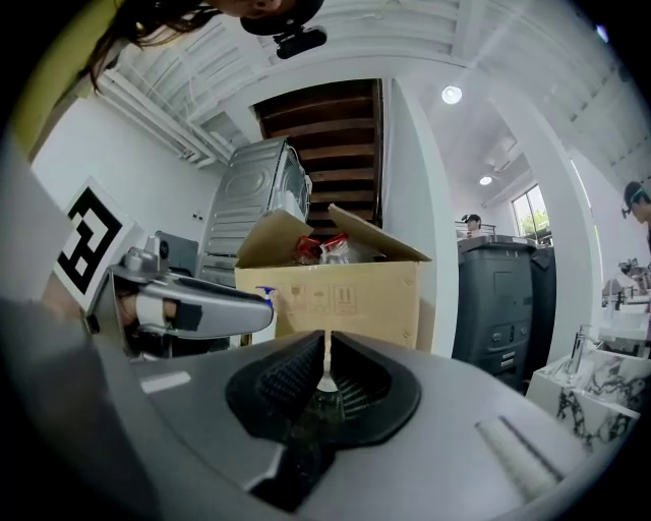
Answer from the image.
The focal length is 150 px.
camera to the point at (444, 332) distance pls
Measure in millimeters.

about 463 mm

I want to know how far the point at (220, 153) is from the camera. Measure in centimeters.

about 158.1 cm

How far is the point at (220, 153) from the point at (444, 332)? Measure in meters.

about 2.772 m

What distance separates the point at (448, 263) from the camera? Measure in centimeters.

about 50.0 cm

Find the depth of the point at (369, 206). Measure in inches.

about 76.4 in

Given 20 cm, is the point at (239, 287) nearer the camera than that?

no

